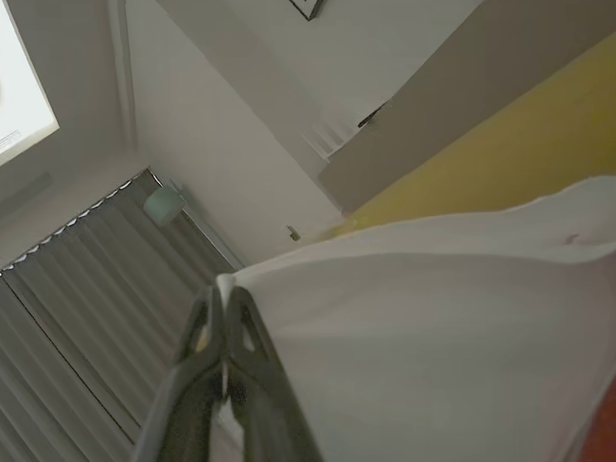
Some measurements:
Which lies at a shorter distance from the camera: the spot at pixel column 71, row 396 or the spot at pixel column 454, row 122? spot at pixel column 454, row 122
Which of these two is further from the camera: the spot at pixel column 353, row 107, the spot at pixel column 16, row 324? spot at pixel column 16, row 324
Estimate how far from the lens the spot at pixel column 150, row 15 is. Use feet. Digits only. 6.3
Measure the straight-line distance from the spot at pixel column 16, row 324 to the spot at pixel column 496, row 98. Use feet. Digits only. 11.0
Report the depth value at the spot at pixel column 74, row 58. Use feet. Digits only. 7.3
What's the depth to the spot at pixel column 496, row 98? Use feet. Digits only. 3.6
